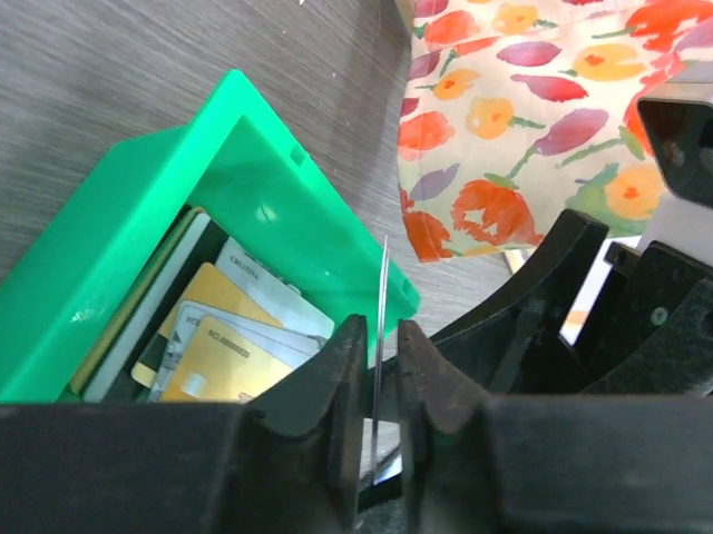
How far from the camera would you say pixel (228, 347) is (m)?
around 0.212 metres
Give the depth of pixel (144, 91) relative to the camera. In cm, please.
around 20.9 centimetres
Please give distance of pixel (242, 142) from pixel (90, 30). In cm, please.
around 8.6 centimetres
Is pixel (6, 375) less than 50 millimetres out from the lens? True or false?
false
